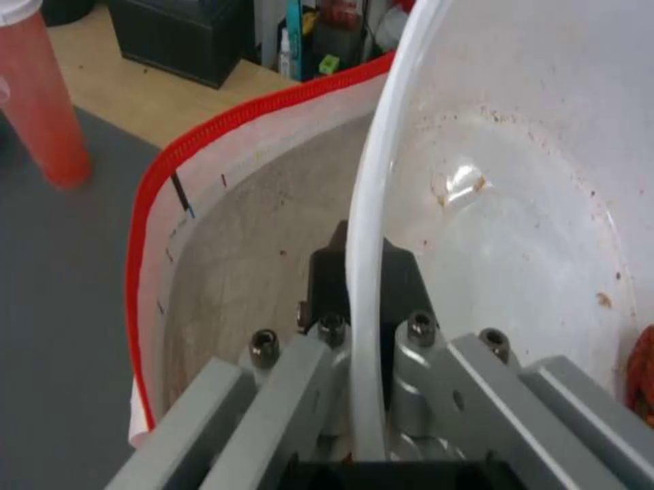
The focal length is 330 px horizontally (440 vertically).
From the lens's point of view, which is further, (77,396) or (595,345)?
(77,396)

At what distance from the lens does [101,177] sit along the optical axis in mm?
482

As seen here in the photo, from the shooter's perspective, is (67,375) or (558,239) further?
(67,375)

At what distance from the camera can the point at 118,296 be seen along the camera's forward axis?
1.288 ft

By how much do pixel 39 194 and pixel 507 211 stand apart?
1.852 feet

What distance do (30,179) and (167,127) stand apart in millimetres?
191

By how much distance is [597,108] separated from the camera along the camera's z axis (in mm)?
179

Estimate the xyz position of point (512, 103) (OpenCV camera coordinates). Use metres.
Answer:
(0.103, -0.058, 0.183)

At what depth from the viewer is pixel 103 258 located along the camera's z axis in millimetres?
415

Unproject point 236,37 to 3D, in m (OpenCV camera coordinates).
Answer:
(-0.176, -0.300, 0.644)

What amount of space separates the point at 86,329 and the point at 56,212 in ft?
0.516

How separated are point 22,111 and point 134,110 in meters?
0.193

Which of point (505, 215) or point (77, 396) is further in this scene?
point (77, 396)

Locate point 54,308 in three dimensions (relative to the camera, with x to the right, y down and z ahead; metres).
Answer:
(-0.311, 0.057, 0.375)

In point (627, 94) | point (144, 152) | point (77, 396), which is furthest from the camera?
point (144, 152)

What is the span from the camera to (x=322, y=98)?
15.8cm

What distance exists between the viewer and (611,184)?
0.604 ft

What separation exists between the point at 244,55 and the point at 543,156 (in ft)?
2.119

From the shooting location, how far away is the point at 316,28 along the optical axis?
1.101 m

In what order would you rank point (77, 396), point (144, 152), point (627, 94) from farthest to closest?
point (144, 152)
point (77, 396)
point (627, 94)

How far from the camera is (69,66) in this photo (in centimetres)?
60.4

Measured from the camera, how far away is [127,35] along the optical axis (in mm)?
606

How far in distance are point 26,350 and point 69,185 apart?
0.189m
